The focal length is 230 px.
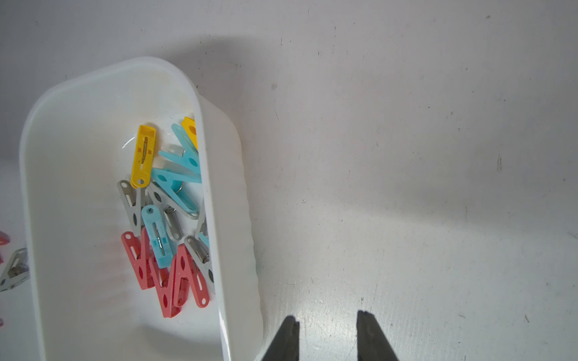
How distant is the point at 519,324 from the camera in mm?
144

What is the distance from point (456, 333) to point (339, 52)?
21.8 centimetres

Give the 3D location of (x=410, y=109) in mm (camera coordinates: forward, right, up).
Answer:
(168, 92, 50)

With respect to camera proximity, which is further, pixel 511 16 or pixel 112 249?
pixel 112 249

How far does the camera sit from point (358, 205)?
0.175 metres

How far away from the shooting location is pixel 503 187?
0.490ft

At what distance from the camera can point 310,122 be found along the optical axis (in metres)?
0.188

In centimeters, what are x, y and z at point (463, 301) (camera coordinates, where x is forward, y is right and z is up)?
(15.4, 12.7, -8.2)

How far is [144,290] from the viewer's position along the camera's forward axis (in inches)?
8.89

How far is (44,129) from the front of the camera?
19.2cm

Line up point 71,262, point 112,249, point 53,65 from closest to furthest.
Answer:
point 71,262, point 112,249, point 53,65

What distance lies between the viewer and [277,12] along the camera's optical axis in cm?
19.7

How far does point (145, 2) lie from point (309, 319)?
31.4 cm

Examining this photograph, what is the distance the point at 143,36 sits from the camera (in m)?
0.234

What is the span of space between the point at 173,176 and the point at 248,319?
5.10 inches

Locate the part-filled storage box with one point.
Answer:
(233, 192)

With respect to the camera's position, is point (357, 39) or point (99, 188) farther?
point (99, 188)

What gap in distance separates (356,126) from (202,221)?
14.9cm
